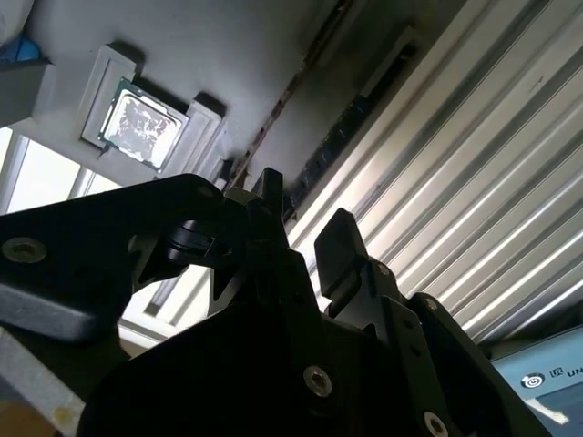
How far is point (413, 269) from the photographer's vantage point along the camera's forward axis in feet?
0.854

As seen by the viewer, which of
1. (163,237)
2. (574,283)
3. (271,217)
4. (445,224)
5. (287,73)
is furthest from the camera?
(574,283)

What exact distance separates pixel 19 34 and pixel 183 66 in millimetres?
75

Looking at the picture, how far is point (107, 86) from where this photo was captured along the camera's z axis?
0.179m

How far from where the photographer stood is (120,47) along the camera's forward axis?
0.583 ft

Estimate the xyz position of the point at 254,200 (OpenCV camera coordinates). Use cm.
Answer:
(-1.2, -0.6, 12.0)

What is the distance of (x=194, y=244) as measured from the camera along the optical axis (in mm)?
97

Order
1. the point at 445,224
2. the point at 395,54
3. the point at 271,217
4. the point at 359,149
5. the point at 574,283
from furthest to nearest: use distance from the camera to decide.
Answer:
the point at 574,283 > the point at 445,224 > the point at 359,149 > the point at 395,54 > the point at 271,217

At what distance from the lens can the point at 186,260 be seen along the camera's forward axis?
0.319ft

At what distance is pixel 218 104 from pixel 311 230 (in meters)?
0.101

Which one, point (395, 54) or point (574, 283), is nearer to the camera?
point (395, 54)

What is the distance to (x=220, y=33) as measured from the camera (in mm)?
176

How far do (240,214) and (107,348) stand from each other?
51 mm

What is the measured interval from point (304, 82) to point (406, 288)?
6.60 inches

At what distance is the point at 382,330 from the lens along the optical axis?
0.089 m

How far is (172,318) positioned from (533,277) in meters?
0.276

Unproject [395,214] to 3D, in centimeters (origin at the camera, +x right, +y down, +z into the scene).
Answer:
(6.9, -0.2, 23.8)

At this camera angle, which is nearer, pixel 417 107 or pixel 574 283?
pixel 417 107

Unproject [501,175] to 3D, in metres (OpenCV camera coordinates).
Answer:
(0.133, -0.027, 0.225)

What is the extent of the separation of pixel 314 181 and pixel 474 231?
4.77 inches

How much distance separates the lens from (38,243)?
0.067 m

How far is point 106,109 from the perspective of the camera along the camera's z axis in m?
0.184
